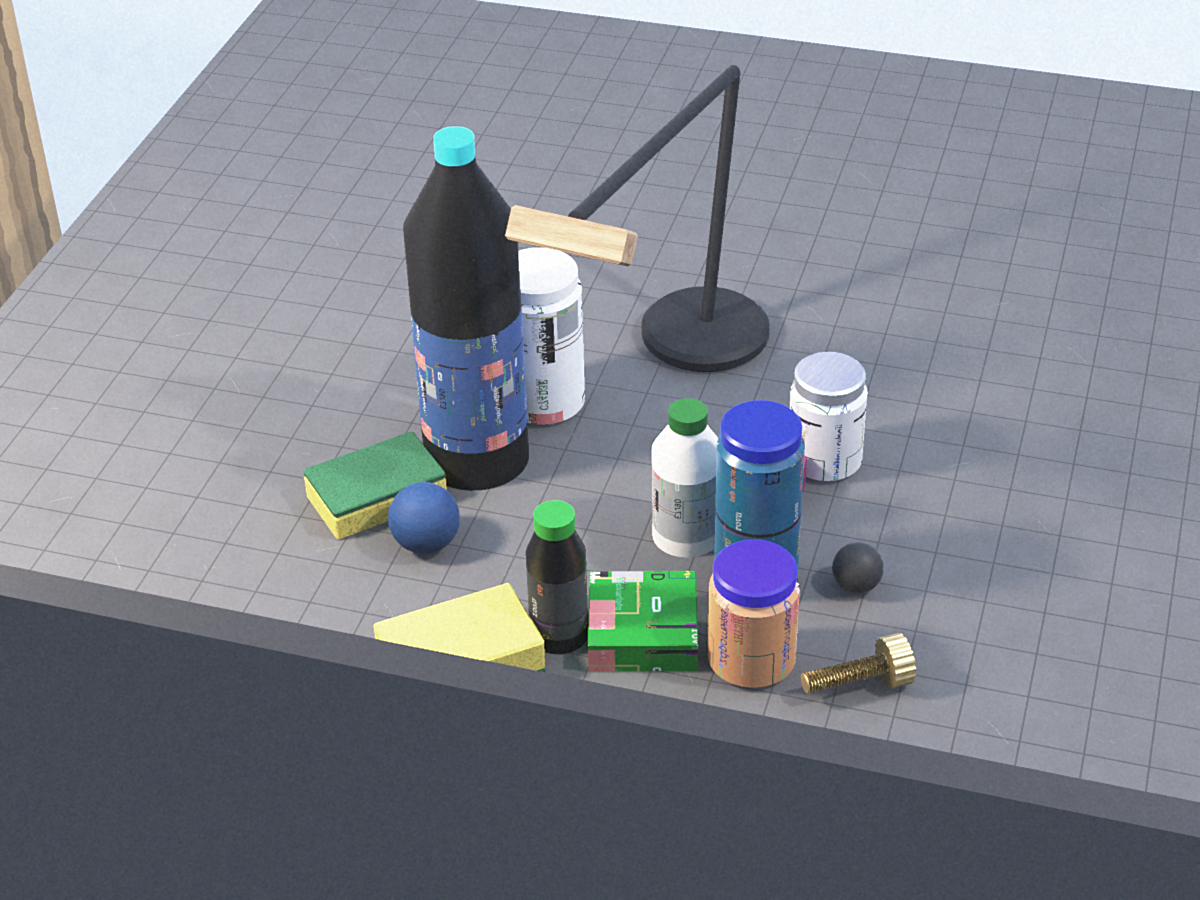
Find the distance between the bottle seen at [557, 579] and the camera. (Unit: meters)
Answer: About 1.59 m from the camera.
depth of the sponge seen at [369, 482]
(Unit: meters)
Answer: 1.76 m, roughly.
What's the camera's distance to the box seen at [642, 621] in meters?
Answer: The box seen at [642, 621] sits about 1.63 m away.
